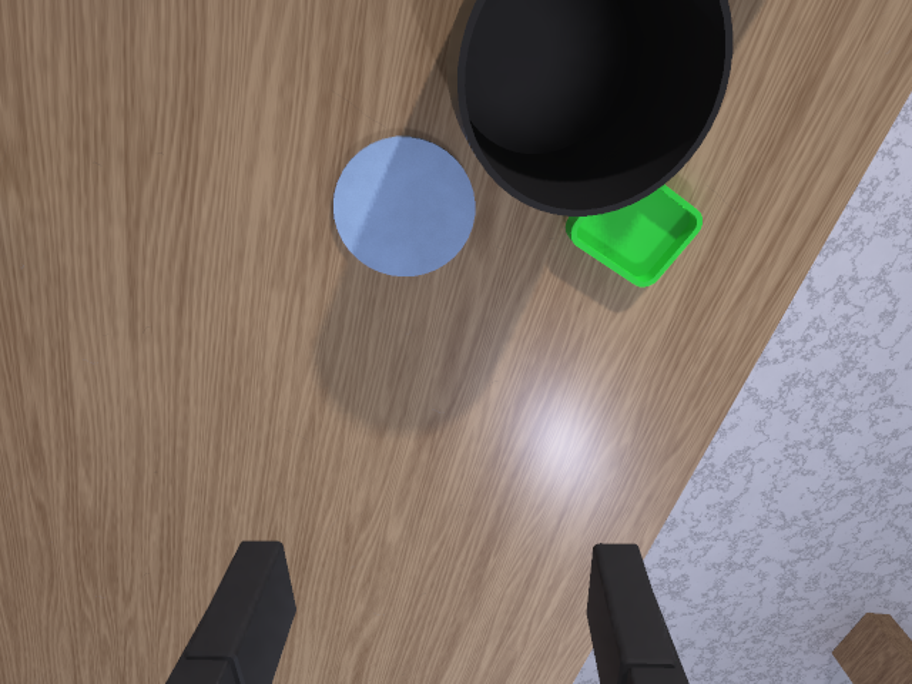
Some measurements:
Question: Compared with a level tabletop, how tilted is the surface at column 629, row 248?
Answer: About 0 deg

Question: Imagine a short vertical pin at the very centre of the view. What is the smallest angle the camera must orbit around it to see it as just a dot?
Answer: About 30 deg

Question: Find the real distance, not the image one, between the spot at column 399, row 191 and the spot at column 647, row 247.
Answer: About 17.6 centimetres

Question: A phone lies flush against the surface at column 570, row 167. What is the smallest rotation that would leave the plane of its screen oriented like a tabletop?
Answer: About 85 deg

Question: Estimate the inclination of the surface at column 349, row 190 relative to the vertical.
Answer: About 90 deg

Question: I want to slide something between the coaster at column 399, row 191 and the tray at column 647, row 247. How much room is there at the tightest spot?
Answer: About 6.4 centimetres

